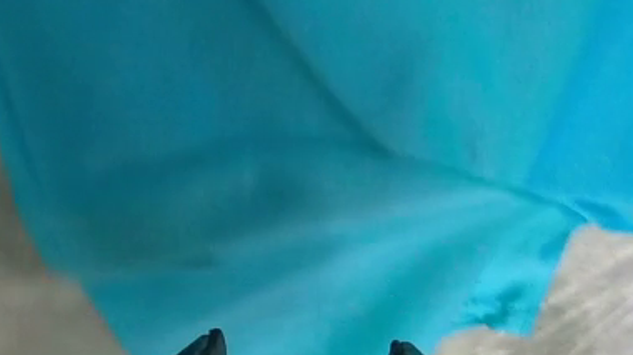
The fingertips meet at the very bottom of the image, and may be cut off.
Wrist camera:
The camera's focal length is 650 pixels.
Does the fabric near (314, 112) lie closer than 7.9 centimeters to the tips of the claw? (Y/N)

Y

